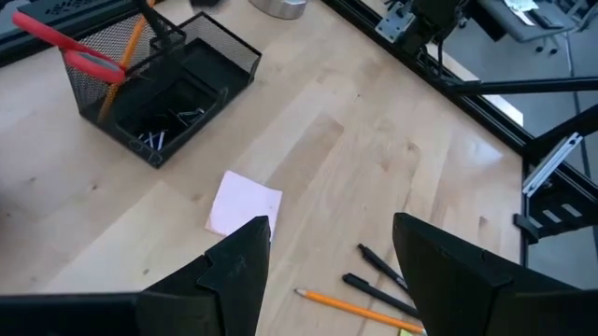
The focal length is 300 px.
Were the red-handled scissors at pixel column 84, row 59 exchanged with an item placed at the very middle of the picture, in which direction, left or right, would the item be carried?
left
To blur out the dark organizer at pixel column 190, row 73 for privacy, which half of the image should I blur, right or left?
left
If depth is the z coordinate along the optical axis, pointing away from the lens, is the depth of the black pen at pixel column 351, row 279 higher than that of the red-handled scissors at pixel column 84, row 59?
yes
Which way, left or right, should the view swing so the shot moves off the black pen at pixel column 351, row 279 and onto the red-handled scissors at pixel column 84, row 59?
left
